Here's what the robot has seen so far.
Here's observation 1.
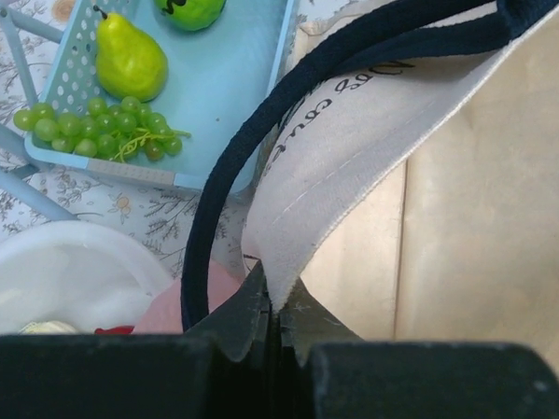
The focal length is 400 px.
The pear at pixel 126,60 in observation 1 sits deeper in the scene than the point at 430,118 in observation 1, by 29 cm.
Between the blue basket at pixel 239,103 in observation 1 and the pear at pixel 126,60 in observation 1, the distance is 12 cm.
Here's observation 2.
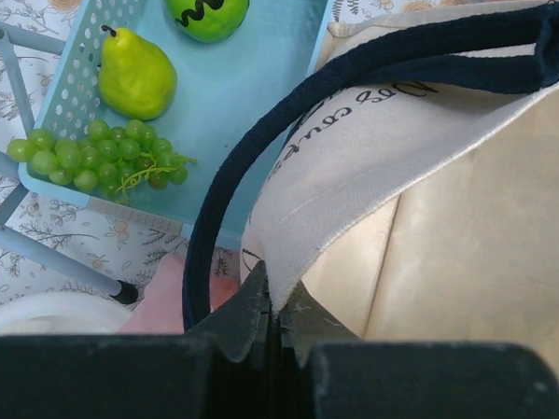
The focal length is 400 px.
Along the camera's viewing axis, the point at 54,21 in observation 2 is 44 cm out.
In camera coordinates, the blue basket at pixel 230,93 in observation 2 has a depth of 42 cm.
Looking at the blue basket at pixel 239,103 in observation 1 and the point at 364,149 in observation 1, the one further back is the blue basket at pixel 239,103 in observation 1.
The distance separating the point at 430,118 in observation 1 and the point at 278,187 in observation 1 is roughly 5 cm.
